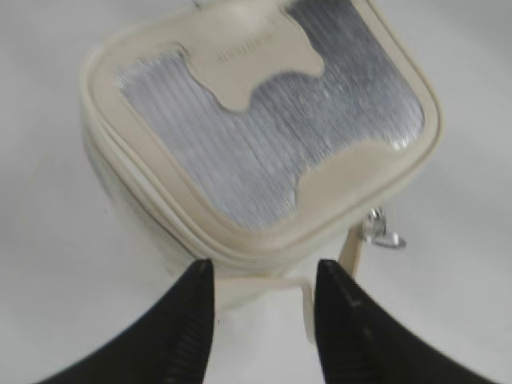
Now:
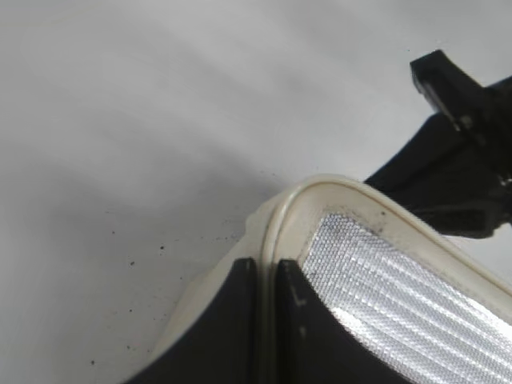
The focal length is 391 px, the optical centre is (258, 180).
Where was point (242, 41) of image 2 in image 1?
out of view
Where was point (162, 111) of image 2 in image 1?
out of view
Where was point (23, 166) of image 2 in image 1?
out of view
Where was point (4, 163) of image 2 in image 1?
out of view
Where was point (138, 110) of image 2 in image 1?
out of view
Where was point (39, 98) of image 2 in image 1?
out of view
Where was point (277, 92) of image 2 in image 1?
out of view
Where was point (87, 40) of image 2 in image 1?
out of view
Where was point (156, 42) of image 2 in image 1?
out of view
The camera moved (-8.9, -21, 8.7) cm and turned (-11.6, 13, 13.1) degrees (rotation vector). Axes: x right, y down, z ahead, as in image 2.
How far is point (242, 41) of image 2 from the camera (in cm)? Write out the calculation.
Same point in image 1: out of view, so can't triangulate
Estimated depth ≈ 28.0 cm
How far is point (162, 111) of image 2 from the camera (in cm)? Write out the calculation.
Same point in image 1: out of view, so can't triangulate
Estimated depth ≈ 24.8 cm
